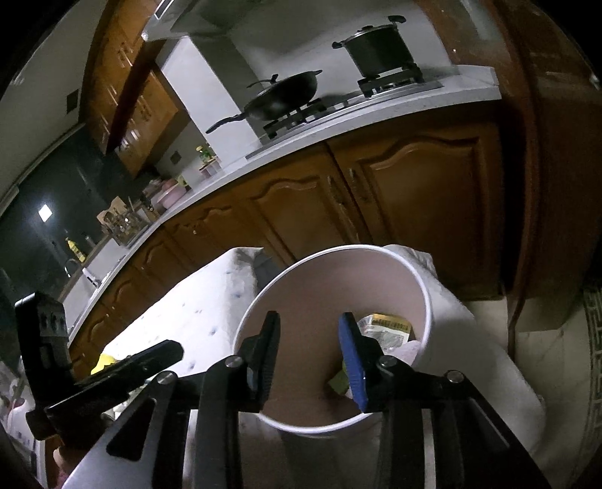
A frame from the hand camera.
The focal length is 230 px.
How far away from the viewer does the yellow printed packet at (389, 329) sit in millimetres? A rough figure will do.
292 millimeters.
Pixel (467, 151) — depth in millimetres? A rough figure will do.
402 millimeters.
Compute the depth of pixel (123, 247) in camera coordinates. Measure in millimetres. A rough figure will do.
1483 millimeters.
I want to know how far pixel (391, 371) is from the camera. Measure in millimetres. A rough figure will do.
75 millimeters.
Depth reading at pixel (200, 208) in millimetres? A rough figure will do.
1058 millimeters.
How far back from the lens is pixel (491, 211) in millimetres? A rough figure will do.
470 millimeters.
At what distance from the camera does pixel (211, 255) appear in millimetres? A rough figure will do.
1337 millimeters.
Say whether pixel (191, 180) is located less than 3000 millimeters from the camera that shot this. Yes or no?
Yes.
